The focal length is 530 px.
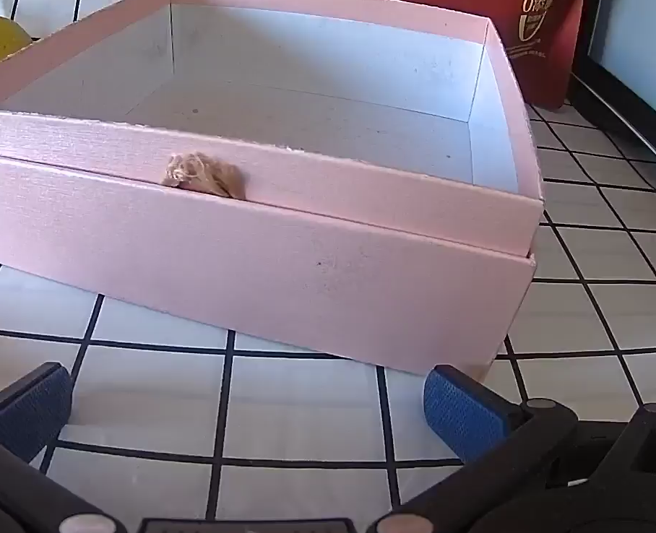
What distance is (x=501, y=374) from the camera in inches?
6.85

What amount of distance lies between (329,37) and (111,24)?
0.125m

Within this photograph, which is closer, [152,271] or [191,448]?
[191,448]

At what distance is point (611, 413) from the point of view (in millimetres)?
164

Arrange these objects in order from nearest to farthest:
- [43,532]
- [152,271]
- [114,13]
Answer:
1. [43,532]
2. [152,271]
3. [114,13]

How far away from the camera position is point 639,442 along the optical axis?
7.2 cm

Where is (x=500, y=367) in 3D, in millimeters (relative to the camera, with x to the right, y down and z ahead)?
(60, 34, 177)

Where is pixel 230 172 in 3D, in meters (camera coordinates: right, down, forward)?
(-0.025, -0.025, 0.139)

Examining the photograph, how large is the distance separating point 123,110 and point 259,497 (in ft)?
0.739

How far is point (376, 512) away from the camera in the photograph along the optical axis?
134 mm

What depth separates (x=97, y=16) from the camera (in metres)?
0.230

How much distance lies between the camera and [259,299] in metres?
0.163

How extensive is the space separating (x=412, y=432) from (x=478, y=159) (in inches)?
6.03

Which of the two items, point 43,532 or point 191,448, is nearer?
point 43,532

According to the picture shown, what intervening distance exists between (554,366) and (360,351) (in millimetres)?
72

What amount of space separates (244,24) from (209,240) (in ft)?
0.661

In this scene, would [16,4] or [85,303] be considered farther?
[16,4]

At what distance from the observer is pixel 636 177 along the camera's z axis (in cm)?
29.7

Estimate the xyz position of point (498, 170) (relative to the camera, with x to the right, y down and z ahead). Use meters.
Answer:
(0.067, -0.036, 0.202)

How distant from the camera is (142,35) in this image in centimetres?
27.4

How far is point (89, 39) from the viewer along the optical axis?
22.8cm

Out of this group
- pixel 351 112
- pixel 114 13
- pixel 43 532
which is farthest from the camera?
pixel 351 112

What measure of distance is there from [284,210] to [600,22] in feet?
1.080
